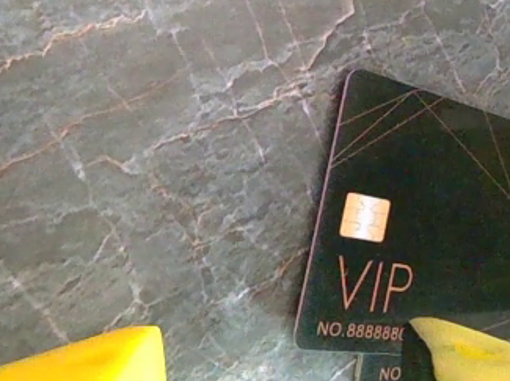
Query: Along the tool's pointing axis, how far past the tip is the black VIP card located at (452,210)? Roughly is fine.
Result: 0.04 meters
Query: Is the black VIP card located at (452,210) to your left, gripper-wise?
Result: nope
